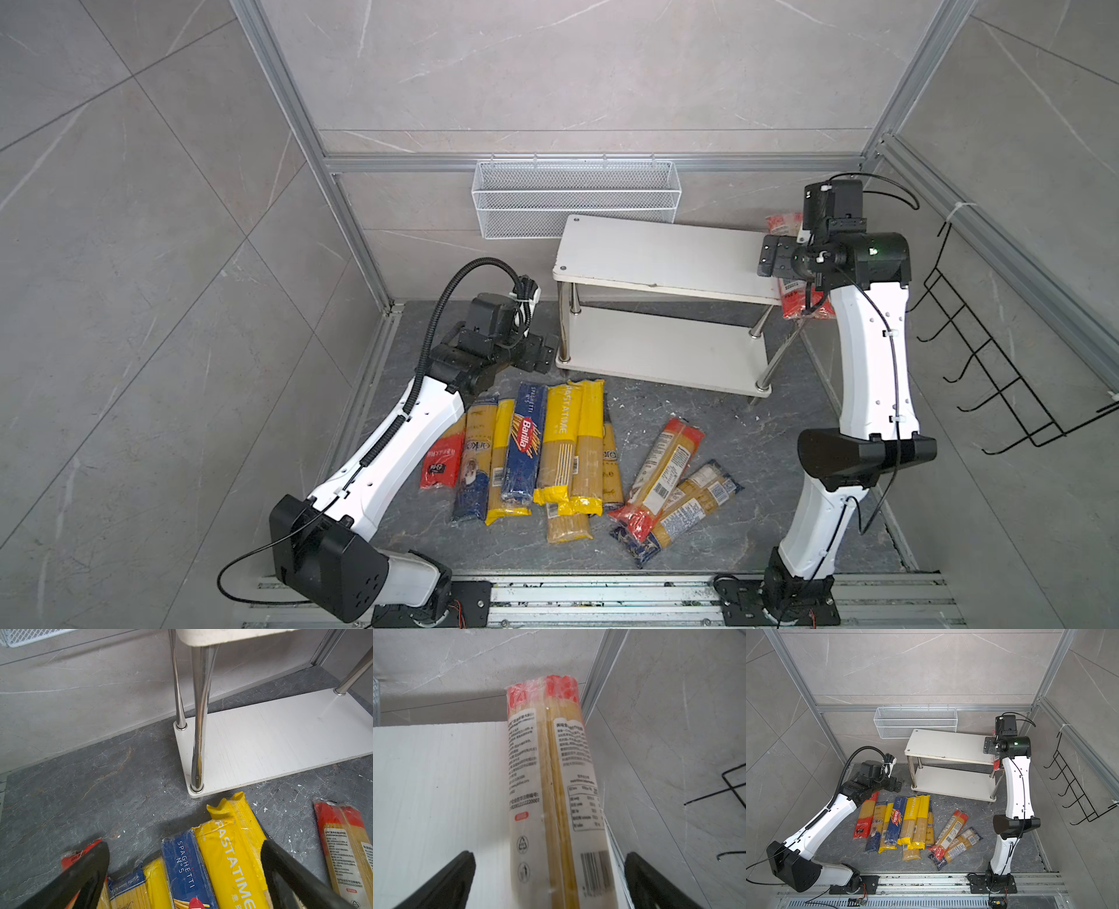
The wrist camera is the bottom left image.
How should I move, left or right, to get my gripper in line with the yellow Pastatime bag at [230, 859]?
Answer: Right.
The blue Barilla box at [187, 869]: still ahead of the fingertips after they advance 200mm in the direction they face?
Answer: No.
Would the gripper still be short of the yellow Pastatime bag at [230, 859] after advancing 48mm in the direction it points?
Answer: Yes.
